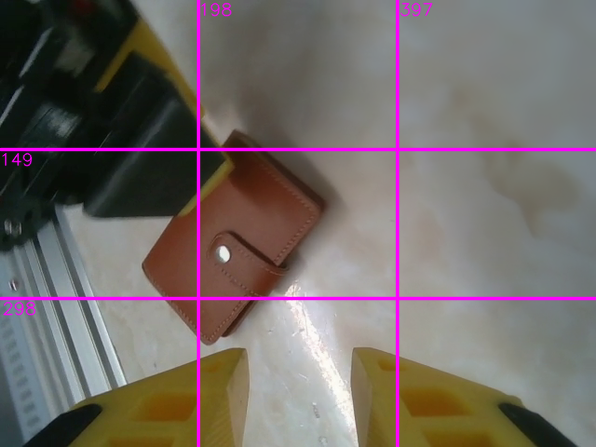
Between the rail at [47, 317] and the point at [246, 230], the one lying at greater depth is the rail at [47, 317].
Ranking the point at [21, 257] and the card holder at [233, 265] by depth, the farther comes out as the point at [21, 257].
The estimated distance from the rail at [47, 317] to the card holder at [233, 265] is 0.20 m.
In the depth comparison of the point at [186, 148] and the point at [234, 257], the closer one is the point at [186, 148].
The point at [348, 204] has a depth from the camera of 0.20 m.
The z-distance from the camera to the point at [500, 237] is 0.17 m.
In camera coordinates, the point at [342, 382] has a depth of 0.20 m.
